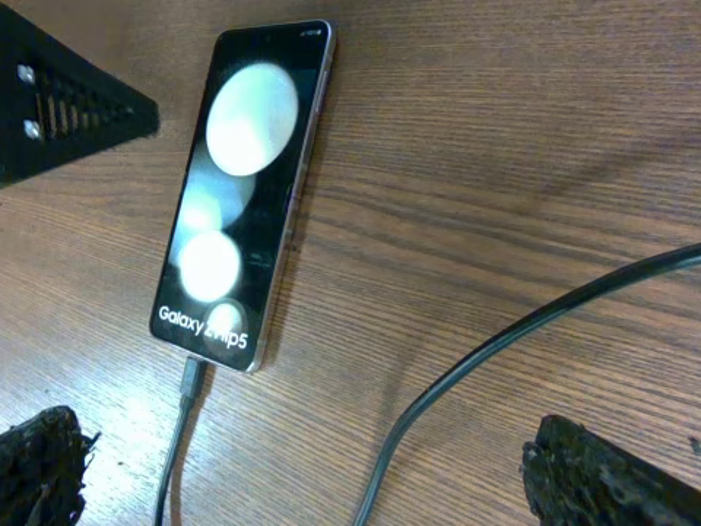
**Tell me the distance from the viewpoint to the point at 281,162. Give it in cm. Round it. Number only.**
22

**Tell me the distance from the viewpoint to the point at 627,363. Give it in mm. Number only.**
155

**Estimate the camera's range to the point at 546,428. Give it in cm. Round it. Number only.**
9

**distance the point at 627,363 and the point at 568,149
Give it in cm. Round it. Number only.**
7

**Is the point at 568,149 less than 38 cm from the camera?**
yes

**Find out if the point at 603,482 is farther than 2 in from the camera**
yes

